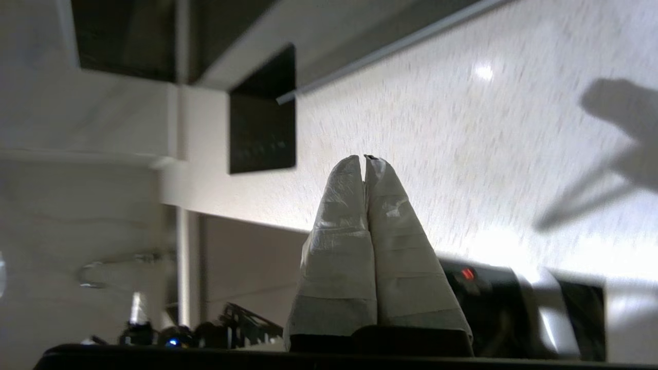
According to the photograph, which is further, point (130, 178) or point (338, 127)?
point (130, 178)

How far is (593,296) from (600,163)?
0.086 meters

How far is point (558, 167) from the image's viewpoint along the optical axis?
21.6cm

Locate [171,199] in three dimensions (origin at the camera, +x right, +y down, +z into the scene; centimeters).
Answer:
(-62.0, 5.4, 131.4)

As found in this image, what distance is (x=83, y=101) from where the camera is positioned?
1017 millimetres

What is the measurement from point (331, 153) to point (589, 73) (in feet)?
0.925

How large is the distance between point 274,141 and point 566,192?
44.7cm

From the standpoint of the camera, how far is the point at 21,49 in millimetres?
945

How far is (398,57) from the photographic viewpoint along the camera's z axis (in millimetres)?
332

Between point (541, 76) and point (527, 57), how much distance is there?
18 mm

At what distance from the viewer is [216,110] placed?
33.62 inches

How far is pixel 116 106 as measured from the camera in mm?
1064

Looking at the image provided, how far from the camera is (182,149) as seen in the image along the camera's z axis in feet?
3.790

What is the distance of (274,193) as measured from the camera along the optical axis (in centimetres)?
58.8

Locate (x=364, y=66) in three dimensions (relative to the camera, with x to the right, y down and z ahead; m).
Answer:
(0.040, -0.133, 0.369)

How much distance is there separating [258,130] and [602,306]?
1.809ft

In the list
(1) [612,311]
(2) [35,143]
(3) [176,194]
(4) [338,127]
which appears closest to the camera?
(1) [612,311]

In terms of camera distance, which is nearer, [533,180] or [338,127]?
[533,180]

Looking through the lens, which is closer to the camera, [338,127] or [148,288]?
[338,127]

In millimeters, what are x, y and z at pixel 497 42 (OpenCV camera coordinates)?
(126, -107, 247)

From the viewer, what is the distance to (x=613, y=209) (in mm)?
193

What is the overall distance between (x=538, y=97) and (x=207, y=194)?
89.3 cm

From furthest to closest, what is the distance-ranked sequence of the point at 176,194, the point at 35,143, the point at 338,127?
the point at 176,194
the point at 35,143
the point at 338,127
